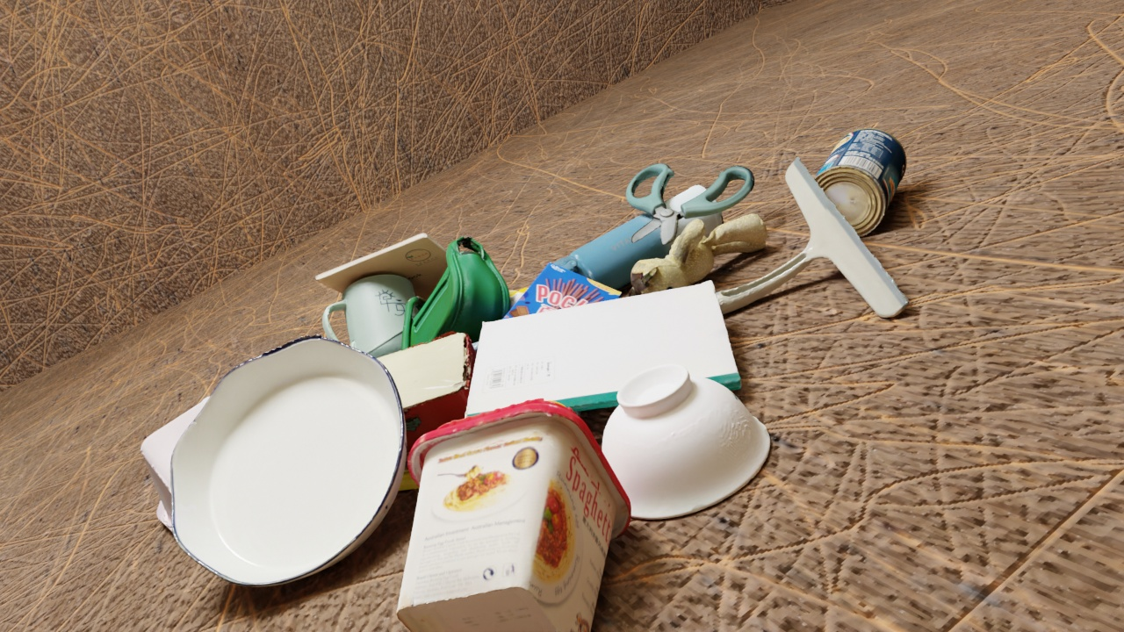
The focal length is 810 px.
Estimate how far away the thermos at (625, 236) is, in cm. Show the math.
Edge pixels: (563, 267), (705, 188)
True size across the line of sight ≈ 18.4 cm
Size in pixels = √((705 - 563)² + (267 - 188)²) = 162 px
Distance from the camera = focal length × true size / size in pixels = 810 × 18.4 / 162 = 92.0 cm
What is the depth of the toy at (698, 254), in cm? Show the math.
Edge pixels: (631, 284), (760, 217)
True size across the line of sight ≈ 14.8 cm
Size in pixels = √((760 - 631)² + (284 - 217)²) = 145 px
Distance from the camera = focal length × true size / size in pixels = 810 × 14.8 / 145 = 82.7 cm
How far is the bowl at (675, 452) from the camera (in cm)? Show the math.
Edge pixels: (601, 442), (770, 442)
True size across the line of sight ≈ 11.3 cm
Size in pixels = 770 - 601 = 169 px
Distance from the camera = focal length × true size / size in pixels = 810 × 11.3 / 169 = 54.2 cm
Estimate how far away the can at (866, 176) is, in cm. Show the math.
Edge pixels: (893, 136), (842, 214)
True size across the line of sight ≈ 9.2 cm
Size in pixels = √((893 - 842)² + (214 - 136)²) = 93 px
Distance from the camera = focal length × true size / size in pixels = 810 × 9.2 / 93 = 80.1 cm
